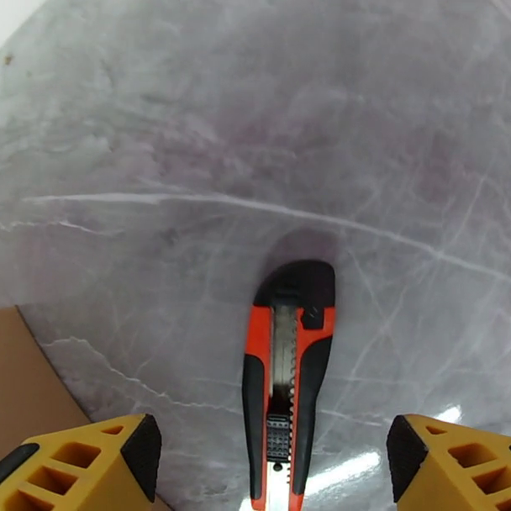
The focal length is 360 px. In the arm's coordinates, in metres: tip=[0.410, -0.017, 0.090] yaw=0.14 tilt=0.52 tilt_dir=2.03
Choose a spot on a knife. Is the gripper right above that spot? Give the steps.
Knife: at (287, 378)
Spot straight below the gripper: (302, 368)
Offset right in the image ≈ -0.008 m
Offset up in the image ≈ -0.008 m
Image right, in the arm's axes = (cos(yaw), sin(yaw)) = (cos(0.14), sin(0.14)) = (0.990, 0.140)
Image up, in the arm's axes = (-sin(yaw), cos(yaw)) = (-0.140, 0.990)
Move = offset right * image right + offset up * image up = -0.008 * (0.990, 0.140) + (-0.008) * (-0.140, 0.990) = (-0.007, -0.009) m
Target = tip + move = (0.410, -0.017) + (-0.007, -0.009) = (0.403, -0.026) m
Length of the move = sqrt((-0.007)^2 + (-0.009)^2) = 0.011 m
Lined up (within 0.02 m)? 0.011 < 0.02, so yes
